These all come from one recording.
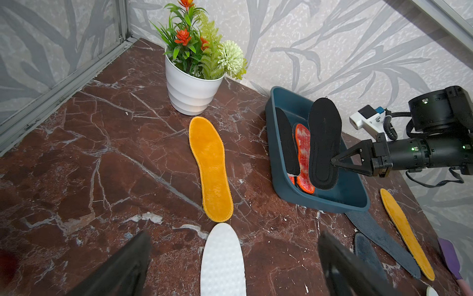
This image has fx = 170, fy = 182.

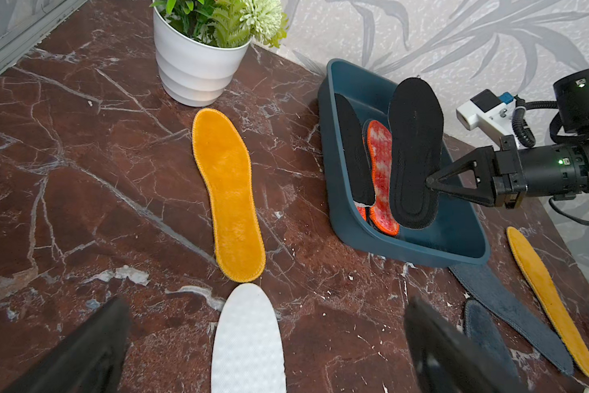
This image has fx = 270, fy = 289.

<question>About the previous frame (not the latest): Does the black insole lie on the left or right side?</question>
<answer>right</answer>
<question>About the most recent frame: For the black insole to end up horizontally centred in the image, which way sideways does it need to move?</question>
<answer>left</answer>
